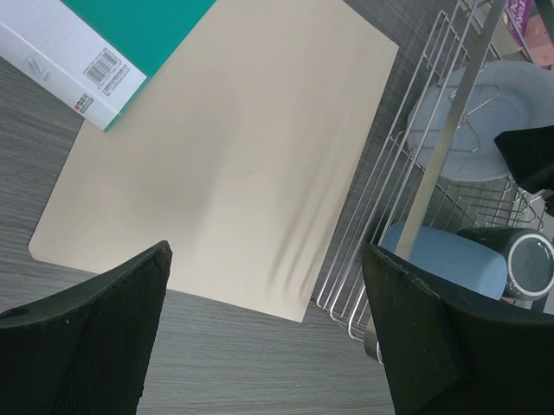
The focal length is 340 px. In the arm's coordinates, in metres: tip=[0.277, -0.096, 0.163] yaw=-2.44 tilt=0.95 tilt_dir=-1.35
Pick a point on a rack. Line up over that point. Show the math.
Rack: at (341, 300)
Going straight down, the gripper lands at: (172, 221)
Offset right in the picture ≈ 0.191 m
Offset up in the picture ≈ -0.102 m
Picture right, in the arm's axes = (cos(yaw), sin(yaw)) = (cos(-2.44), sin(-2.44)) = (-0.764, -0.645)
Picture up, in the arm's axes = (-sin(yaw), cos(yaw)) = (0.645, -0.764)
Move = offset right × picture right + offset up × picture up = 0.191 × (-0.764, -0.645) + (-0.102) × (0.645, -0.764) = (-0.212, -0.045) m
Goal = tip + move = (0.277, -0.096) + (-0.212, -0.045) = (0.065, -0.141) m
Length of the move = √((-0.212)² + (-0.045)²) = 0.217 m
Lined up before moving (within 0.02 m)? 0.217 ≥ 0.02, so no
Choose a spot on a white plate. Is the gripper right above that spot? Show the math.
White plate: at (516, 90)
Going straight down, the gripper lands at: (172, 221)
Offset right in the picture ≈ 0.315 m
Offset up in the picture ≈ 0.125 m
Picture right, in the arm's axes = (cos(yaw), sin(yaw)) = (cos(-2.44), sin(-2.44)) = (-0.764, -0.645)
Picture up, in the arm's axes = (-sin(yaw), cos(yaw)) = (0.645, -0.764)
Move = offset right × picture right + offset up × picture up = 0.315 × (-0.764, -0.645) + 0.125 × (0.645, -0.764) = (-0.160, -0.299) m
Goal = tip + move = (0.277, -0.096) + (-0.160, -0.299) = (0.117, -0.395) m
Length of the move = √((-0.160)² + (-0.299)²) = 0.339 m
Lined up (within 0.02 m)? 0.339 ≥ 0.02, so no
